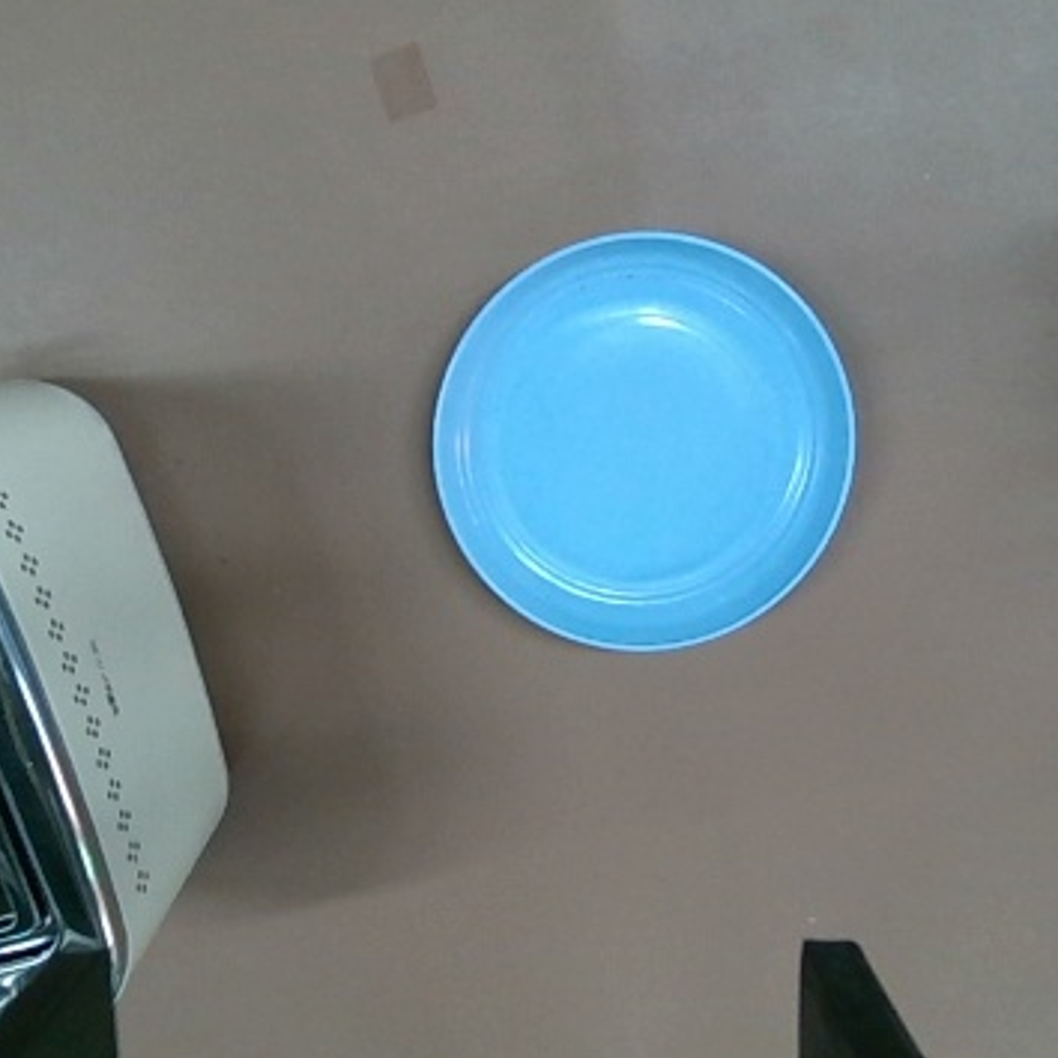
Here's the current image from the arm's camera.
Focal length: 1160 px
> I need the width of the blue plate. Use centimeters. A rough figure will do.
approximately 20 centimetres
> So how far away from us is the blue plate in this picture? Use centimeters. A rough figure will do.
approximately 56 centimetres
